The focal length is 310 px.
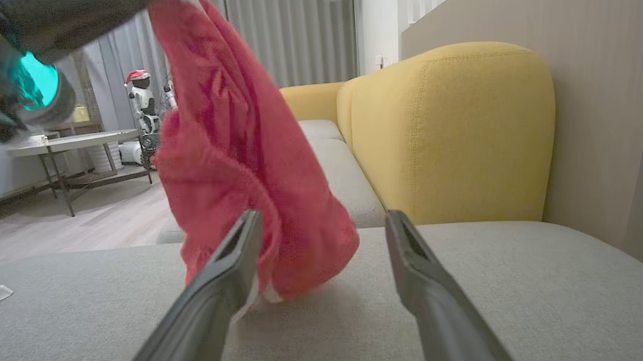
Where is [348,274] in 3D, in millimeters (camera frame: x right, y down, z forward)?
(33, 117, 383)

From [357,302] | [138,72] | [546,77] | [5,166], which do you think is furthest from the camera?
[138,72]

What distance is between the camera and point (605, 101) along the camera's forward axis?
20.25 inches

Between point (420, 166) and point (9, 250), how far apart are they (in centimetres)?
198.7

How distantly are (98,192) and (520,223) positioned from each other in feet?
9.249

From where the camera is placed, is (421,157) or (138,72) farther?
(138,72)

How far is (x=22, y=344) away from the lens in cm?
31.0

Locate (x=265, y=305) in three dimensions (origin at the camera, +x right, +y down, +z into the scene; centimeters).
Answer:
(-6.2, 13.9, 33.8)

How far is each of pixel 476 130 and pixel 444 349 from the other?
612mm

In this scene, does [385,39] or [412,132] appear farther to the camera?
[385,39]

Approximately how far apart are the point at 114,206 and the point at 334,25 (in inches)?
114.85

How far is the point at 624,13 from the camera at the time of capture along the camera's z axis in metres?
0.466

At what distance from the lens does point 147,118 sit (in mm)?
3457

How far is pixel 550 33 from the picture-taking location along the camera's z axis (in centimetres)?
63.5

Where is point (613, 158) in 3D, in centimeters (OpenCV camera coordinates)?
(48.4, -3.7, 50.4)

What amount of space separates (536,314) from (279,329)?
10.09 inches

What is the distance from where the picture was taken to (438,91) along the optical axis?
23.28 inches

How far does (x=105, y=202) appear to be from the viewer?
2.126 meters

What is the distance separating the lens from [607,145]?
1.680 ft

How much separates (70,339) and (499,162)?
28.20 inches

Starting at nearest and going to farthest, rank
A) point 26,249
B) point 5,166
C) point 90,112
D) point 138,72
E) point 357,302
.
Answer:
point 357,302, point 26,249, point 5,166, point 90,112, point 138,72

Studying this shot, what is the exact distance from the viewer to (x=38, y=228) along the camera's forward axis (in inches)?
68.79

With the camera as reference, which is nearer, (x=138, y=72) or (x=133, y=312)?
(x=133, y=312)
